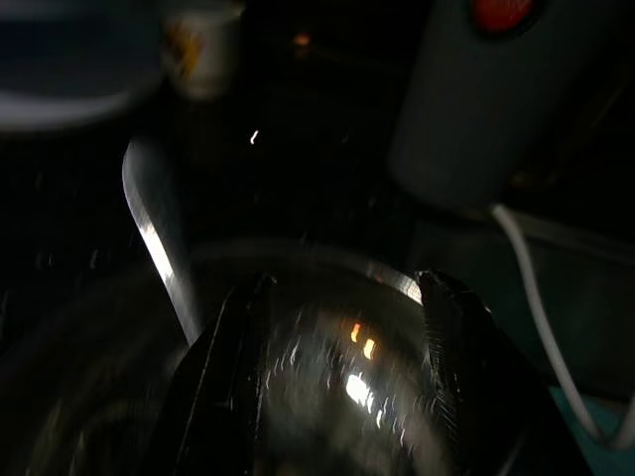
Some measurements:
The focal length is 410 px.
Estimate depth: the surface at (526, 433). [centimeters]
The depth is 6.3cm.

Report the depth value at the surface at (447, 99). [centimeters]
28.6cm, roughly.

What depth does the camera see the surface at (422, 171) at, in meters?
About 0.330m.

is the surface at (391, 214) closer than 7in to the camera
No

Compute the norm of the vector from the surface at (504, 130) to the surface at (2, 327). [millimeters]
About 336mm.

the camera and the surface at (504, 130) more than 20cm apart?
Yes

